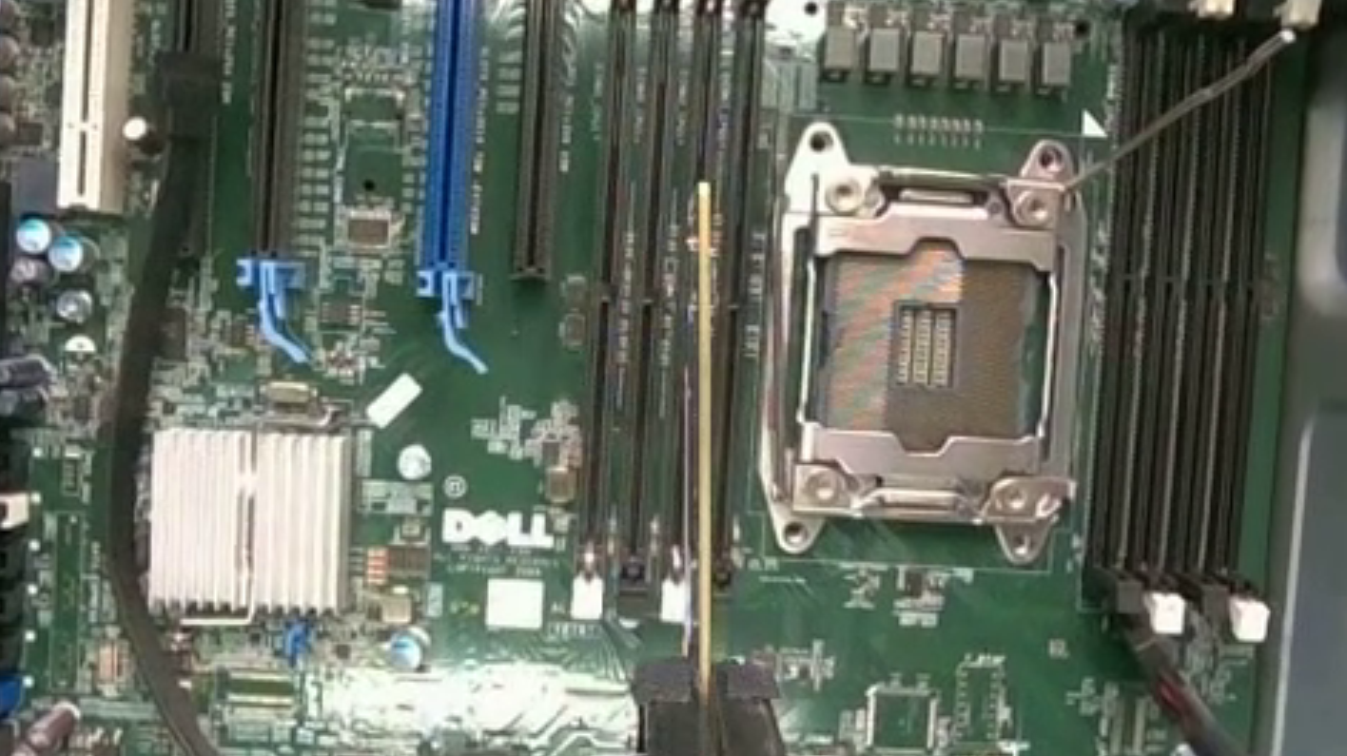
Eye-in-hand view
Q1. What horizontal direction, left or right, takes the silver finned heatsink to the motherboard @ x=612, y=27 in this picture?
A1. right

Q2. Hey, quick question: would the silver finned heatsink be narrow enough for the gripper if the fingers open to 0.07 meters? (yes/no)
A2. Yes.

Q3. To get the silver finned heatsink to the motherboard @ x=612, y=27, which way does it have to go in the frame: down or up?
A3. up

